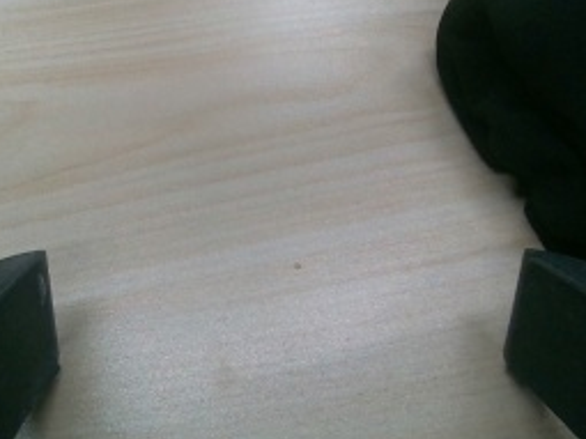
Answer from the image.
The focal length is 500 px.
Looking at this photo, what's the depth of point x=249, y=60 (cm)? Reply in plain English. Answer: The range from the camera to point x=249, y=60 is 13.9 centimeters.
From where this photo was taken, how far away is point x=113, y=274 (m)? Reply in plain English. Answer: In camera coordinates, point x=113, y=274 has a depth of 0.103 meters.
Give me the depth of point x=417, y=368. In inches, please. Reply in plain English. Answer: From where the picture was taken, point x=417, y=368 is about 4.0 inches away.
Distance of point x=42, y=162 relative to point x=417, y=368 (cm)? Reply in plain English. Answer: The estimated distance from point x=42, y=162 to point x=417, y=368 is 9.7 centimeters.
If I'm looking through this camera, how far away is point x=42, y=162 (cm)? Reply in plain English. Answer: Point x=42, y=162 has a depth from the camera of 11.6 centimeters.
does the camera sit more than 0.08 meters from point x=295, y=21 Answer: Yes.
